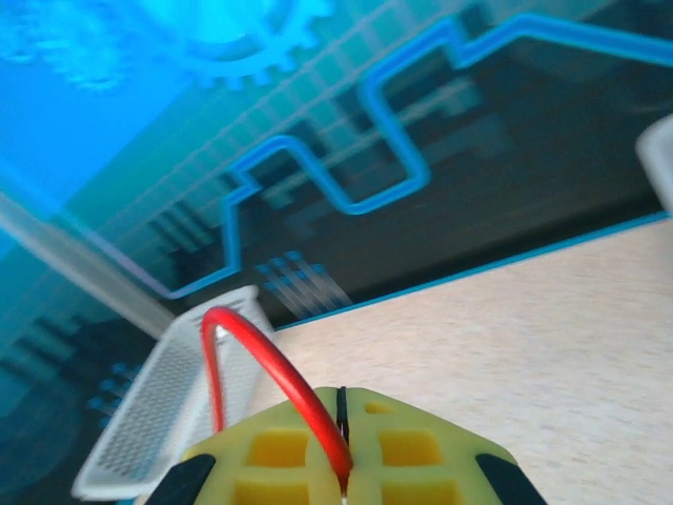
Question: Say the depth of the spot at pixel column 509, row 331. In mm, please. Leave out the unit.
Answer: 461

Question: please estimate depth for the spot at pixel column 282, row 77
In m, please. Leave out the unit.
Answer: 0.459

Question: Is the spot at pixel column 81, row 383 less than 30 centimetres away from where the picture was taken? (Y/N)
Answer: N

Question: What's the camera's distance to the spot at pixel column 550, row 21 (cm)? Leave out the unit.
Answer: 36.1

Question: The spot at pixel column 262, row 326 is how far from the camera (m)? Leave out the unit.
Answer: 0.736

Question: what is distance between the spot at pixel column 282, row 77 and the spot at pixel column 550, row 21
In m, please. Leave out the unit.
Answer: 0.269

